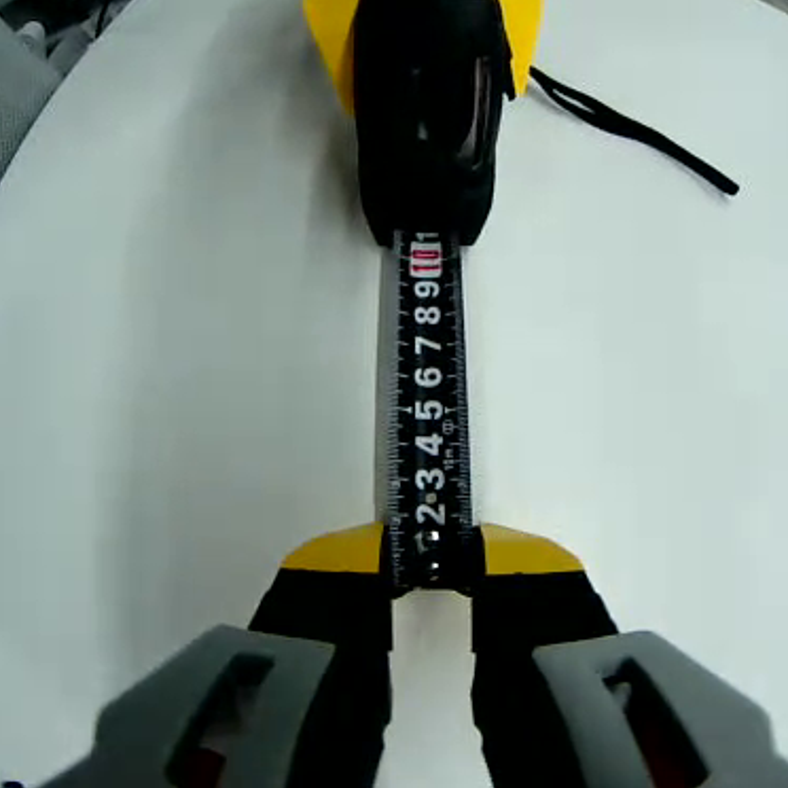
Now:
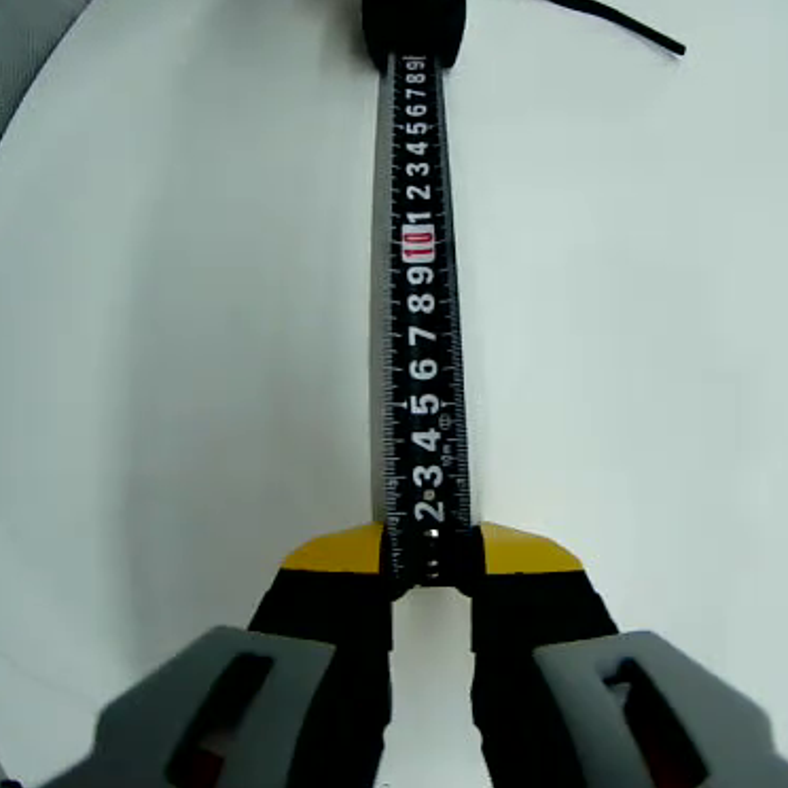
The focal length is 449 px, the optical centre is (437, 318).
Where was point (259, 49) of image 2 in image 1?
[237, 195]
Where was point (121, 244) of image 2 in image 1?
[96, 456]
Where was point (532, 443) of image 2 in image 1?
hidden
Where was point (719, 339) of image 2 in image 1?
[739, 564]
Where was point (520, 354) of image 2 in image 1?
hidden
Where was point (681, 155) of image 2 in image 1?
[727, 344]
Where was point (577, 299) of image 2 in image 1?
[600, 555]
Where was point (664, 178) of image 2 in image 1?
[707, 383]
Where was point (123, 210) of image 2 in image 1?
[94, 411]
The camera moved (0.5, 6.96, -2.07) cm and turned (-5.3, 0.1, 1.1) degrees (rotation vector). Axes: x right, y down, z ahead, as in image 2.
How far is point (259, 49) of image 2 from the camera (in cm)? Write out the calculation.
In image 1: (237, 195)
Lens distortion: too large to triangulate
Depth ~ 18.2 cm
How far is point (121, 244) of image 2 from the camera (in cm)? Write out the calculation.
In image 1: (96, 456)
Lens distortion: too large to triangulate
Depth ~ 14.5 cm
